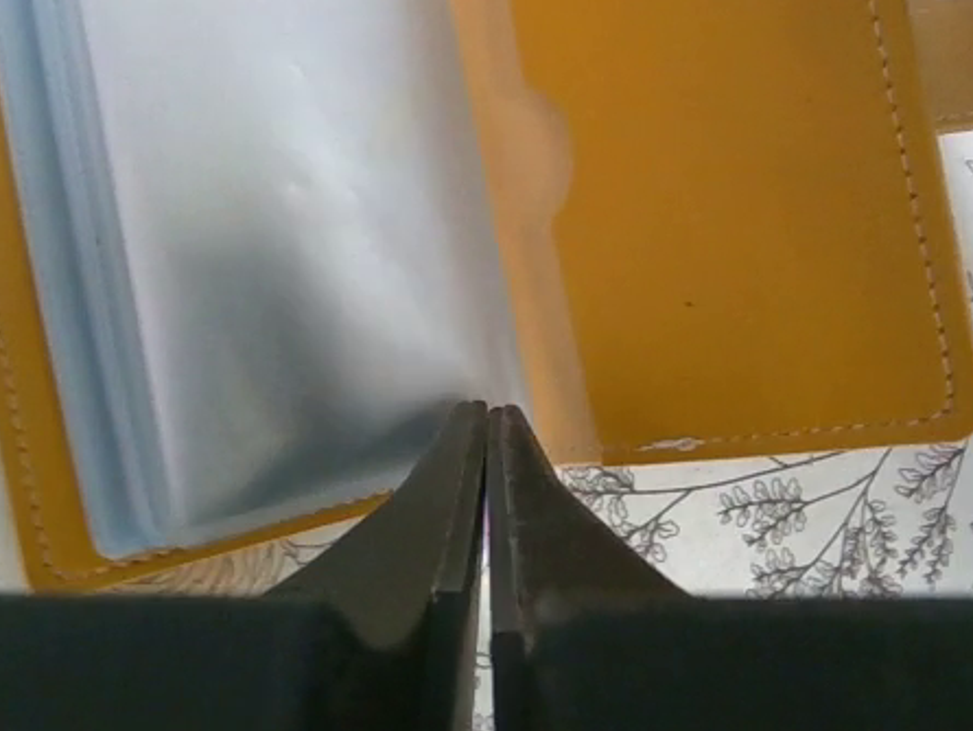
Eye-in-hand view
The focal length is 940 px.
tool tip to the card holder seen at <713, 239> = 0.05 m
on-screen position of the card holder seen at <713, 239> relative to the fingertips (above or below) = above
